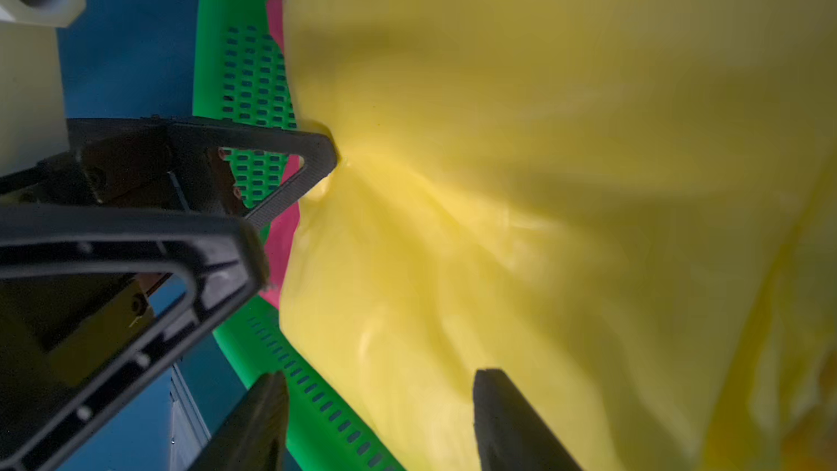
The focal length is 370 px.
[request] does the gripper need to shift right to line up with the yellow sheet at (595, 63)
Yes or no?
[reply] yes
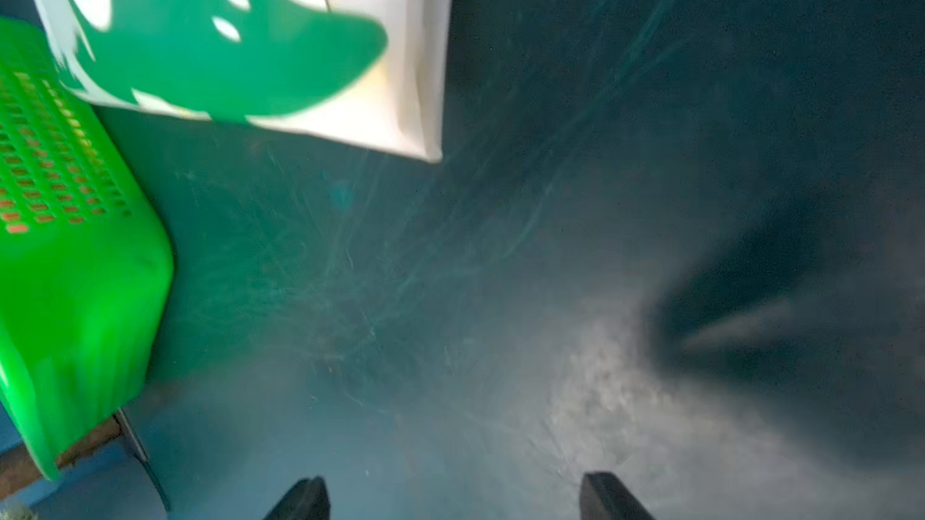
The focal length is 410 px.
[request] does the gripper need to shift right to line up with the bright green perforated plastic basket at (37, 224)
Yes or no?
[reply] no
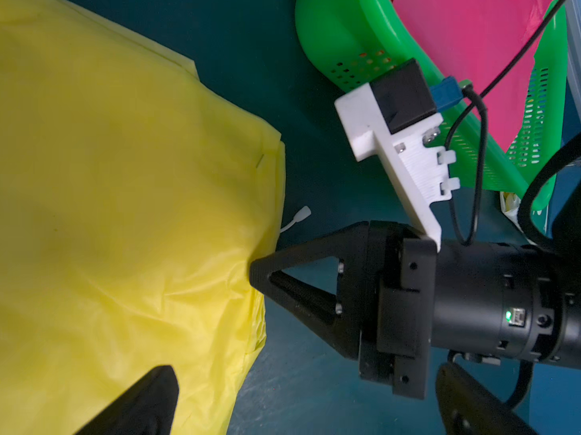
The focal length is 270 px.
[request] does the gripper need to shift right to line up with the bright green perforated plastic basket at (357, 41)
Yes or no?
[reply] yes
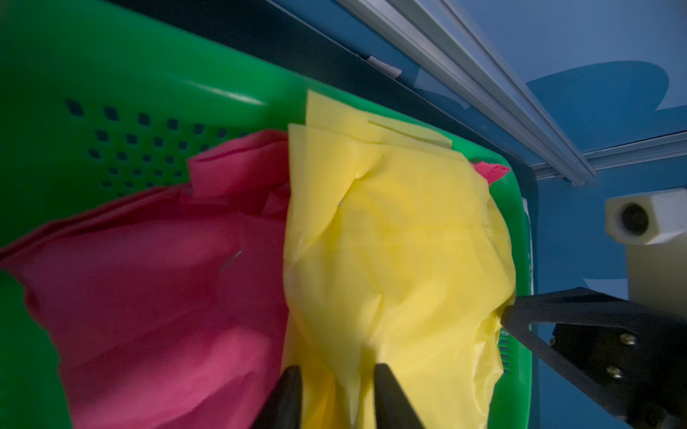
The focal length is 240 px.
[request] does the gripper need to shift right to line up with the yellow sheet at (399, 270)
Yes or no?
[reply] yes
